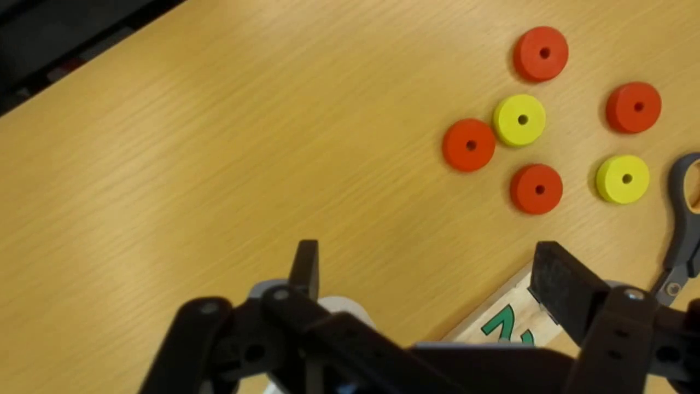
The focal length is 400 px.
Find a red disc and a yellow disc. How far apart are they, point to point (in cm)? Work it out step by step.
Red disc: pixel (470, 140), depth ≈ 28.1 cm
Yellow disc: pixel (518, 114), depth ≈ 28.1 cm
Offset across the image ≈ 3.8 cm
Depth offset = 28.1 − 28.1 = 0.0 cm
Total distance = √(offset across the image² + depth offset²) = √(3.8² + 0.0²) = 3.8 cm
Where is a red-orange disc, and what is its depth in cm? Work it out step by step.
Location: (536, 182)
Opposite edges: (510, 189), (562, 189)
Span in the image = 562 − 510 = 52 px
True span ≈ 3.7 cm
Distance = focal length × true span / span in the image = 400 × 3.7 / 52 = 28.5 cm
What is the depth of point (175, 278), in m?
0.288
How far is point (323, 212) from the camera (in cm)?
28.9
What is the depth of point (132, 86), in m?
0.265
